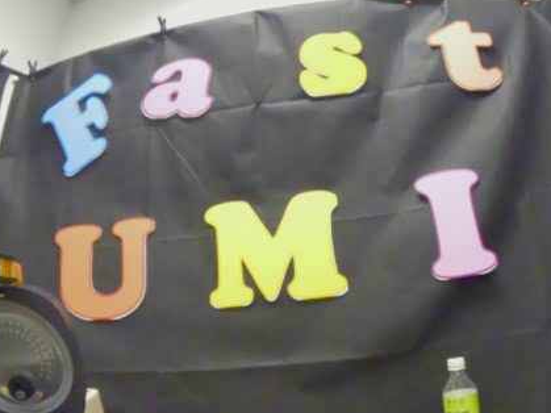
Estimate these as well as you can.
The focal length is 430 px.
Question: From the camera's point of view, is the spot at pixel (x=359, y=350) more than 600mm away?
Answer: yes

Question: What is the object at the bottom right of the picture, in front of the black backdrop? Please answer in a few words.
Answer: A bottle with a white cap

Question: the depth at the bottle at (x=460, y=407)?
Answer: 584mm

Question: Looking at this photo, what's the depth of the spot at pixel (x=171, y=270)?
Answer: 1109mm

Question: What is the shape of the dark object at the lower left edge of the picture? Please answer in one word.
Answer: Round

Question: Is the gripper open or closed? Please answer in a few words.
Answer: Cannot be determined from this photo

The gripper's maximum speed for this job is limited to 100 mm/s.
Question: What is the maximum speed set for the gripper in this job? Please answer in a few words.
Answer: 100 mm/s

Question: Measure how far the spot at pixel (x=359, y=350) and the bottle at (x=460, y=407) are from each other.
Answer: 384mm

